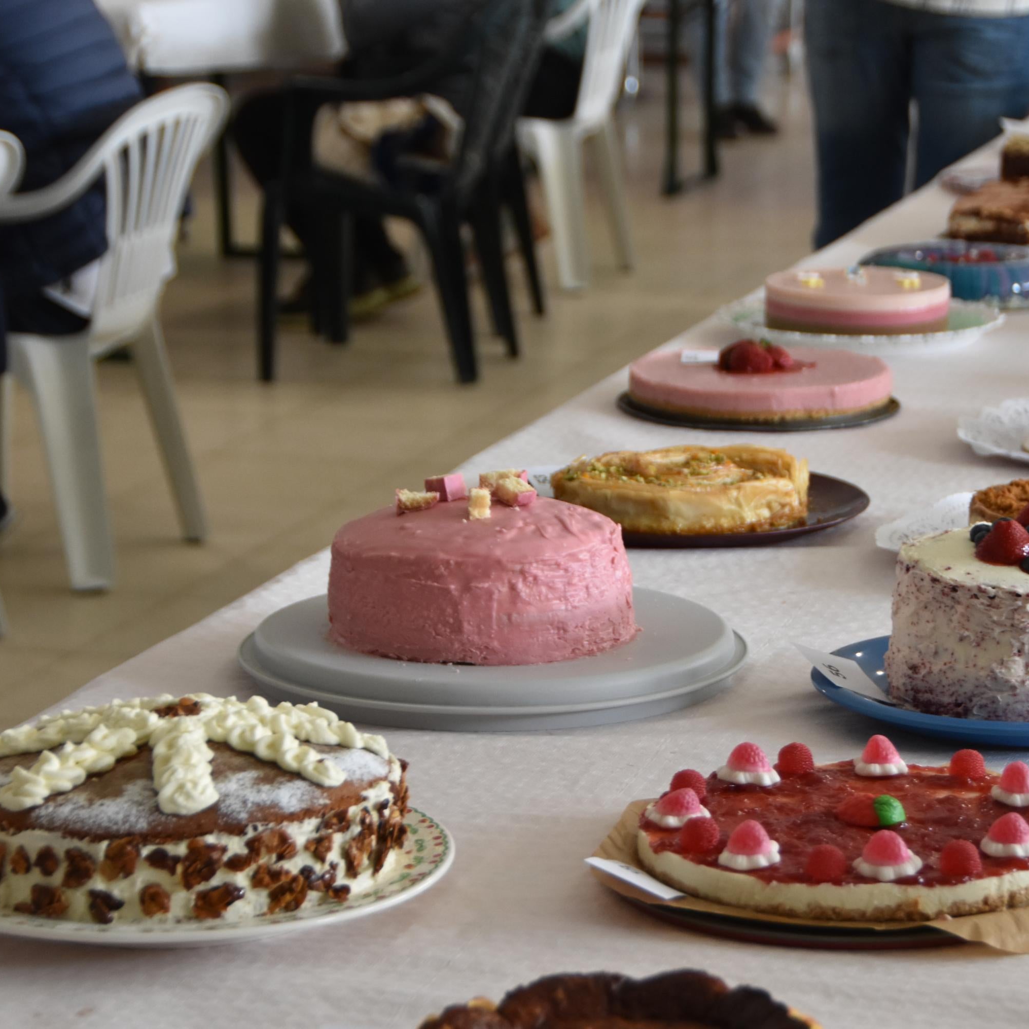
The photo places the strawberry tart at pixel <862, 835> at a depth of 5.2ft.
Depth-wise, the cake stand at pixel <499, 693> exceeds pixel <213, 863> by 1.1ft.
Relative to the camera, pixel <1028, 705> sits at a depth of 5.8ft.
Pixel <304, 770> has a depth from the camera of 5.0ft.
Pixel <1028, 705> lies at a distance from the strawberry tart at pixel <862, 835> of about 0.8ft.
